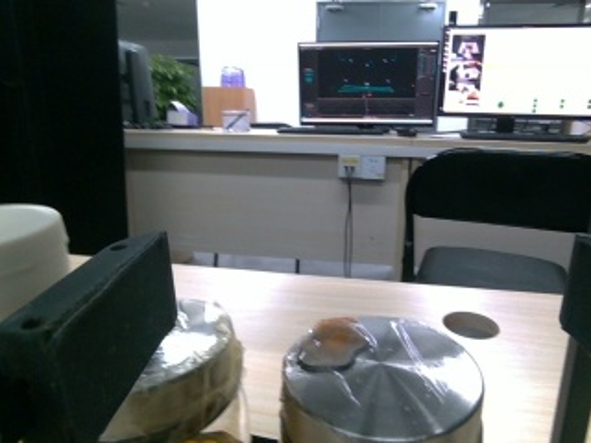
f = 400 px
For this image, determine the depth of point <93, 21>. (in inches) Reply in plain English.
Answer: Measured from the camera, point <93, 21> is 49.8 in away.
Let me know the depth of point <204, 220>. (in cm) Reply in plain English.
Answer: Point <204, 220> appears at a camera distance of 176.7 cm.
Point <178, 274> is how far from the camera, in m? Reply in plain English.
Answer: Looking through the camera, point <178, 274> is about 0.509 m away.
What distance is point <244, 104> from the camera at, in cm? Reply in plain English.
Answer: The z-distance from the camera to point <244, 104> is 367.6 cm.
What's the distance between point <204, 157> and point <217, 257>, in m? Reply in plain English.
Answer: The 3D distance between point <204, 157> and point <217, 257> comes to 0.471 m.
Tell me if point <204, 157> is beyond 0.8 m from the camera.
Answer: yes
